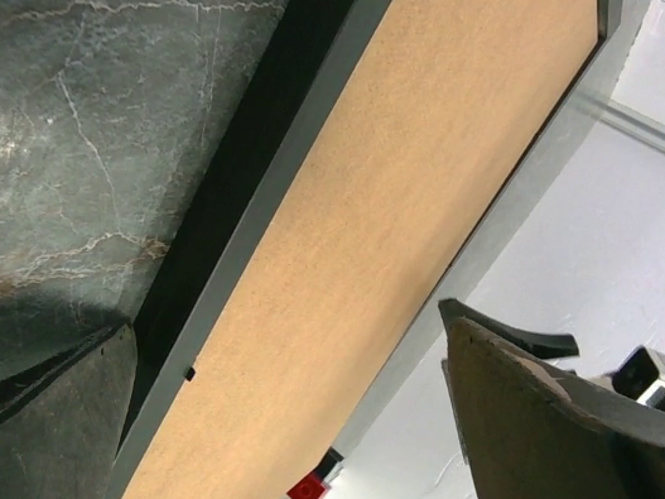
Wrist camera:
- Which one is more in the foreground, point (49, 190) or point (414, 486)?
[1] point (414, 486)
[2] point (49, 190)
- [2]
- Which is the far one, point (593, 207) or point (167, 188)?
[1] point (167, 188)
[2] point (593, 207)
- [2]
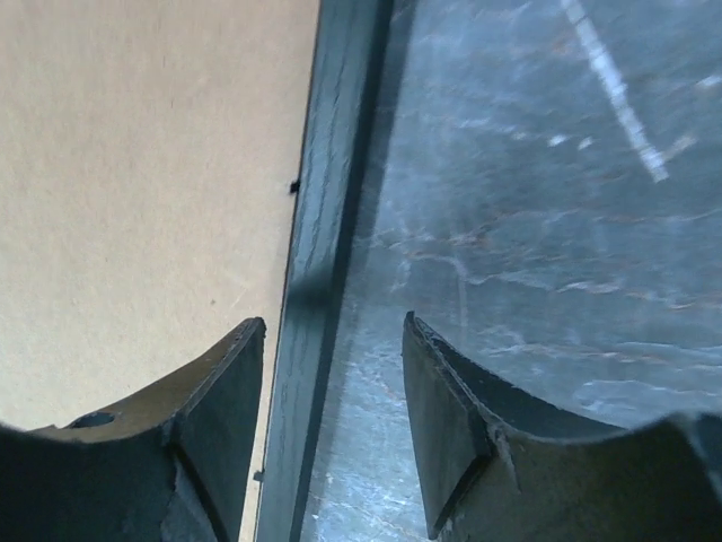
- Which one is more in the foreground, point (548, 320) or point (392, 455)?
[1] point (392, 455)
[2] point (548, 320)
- [2]
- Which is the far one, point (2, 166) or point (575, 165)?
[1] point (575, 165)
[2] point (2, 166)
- [2]
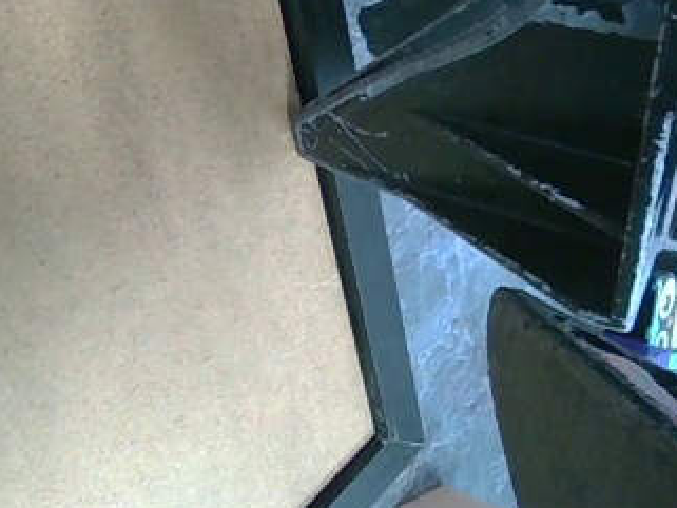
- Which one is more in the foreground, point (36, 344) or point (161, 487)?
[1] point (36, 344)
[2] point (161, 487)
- [1]
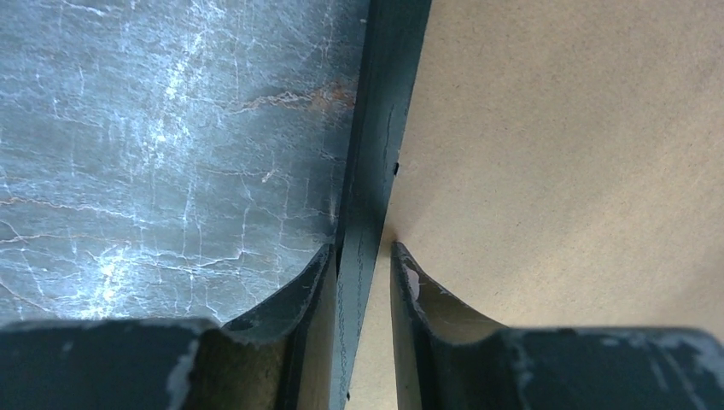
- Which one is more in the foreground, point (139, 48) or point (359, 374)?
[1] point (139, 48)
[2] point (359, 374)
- [1]
